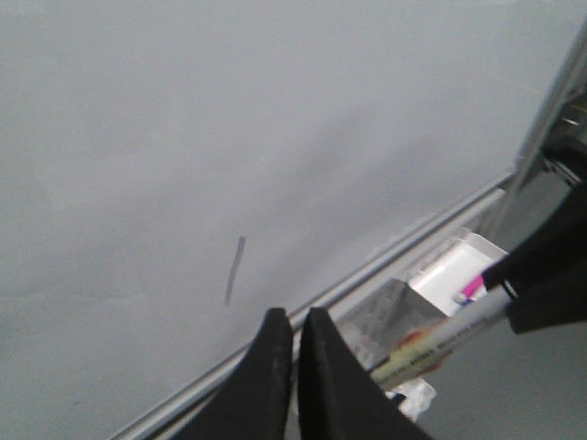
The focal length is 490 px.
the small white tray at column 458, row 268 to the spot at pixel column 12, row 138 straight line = 658mm
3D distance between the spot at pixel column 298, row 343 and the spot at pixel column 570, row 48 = 526mm
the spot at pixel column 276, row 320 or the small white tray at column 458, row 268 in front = The spot at pixel column 276, row 320
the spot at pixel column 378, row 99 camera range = 328mm
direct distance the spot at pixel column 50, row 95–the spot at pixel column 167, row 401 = 233mm
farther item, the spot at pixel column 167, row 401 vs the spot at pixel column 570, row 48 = The spot at pixel column 570, row 48
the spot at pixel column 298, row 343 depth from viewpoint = 317mm
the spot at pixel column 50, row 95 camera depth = 168mm
